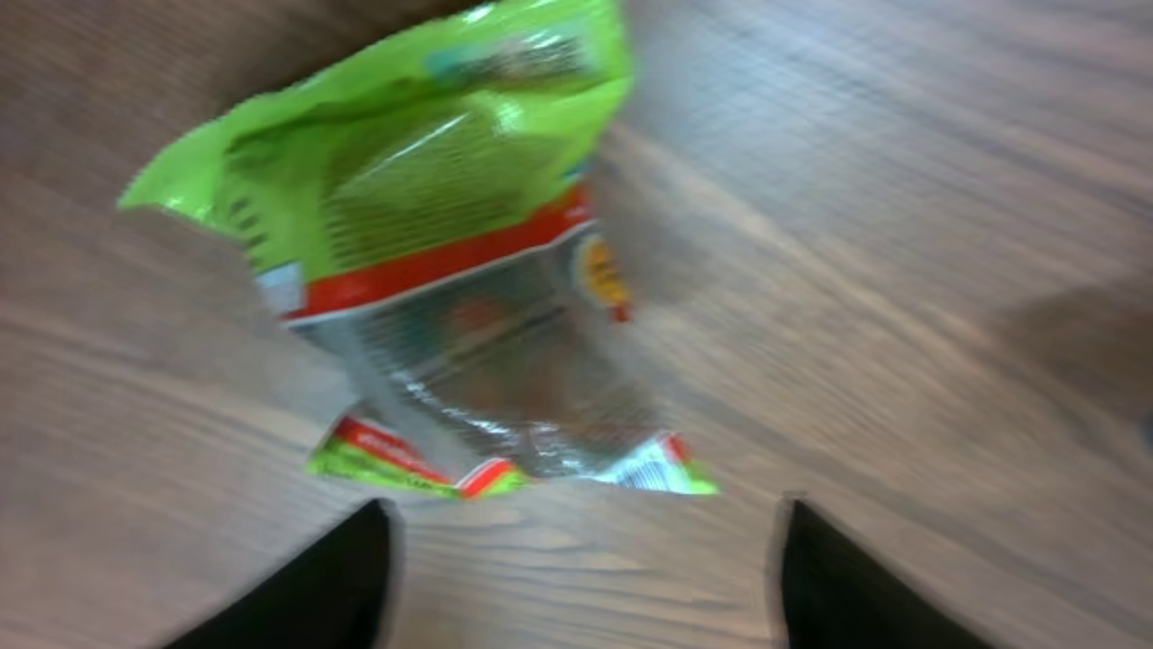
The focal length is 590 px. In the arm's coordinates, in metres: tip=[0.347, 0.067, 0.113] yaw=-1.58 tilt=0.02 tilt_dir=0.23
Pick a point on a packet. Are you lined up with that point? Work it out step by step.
Packet: at (386, 177)
Going straight down, the gripper lands at: (578, 321)
Offset right in the picture ≈ -0.045 m
Offset up in the picture ≈ 0.045 m
Picture right, in the arm's axes = (cos(yaw), sin(yaw)) = (cos(-1.58), sin(-1.58)) = (-0.009, -1.000)
Picture up, in the arm's axes = (-sin(yaw), cos(yaw)) = (1.000, -0.009)
Move = offset right * picture right + offset up * picture up = -0.045 * (-0.009, -1.000) + 0.045 * (1.000, -0.009) = (0.045, 0.045) m
Target = tip + move = (0.347, 0.067) + (0.045, 0.045) = (0.392, 0.112) m
Length of the move = sqrt(0.045^2 + 0.045^2) = 0.064 m
Lined up (within 0.02 m)? 0.064 >= 0.02, so no
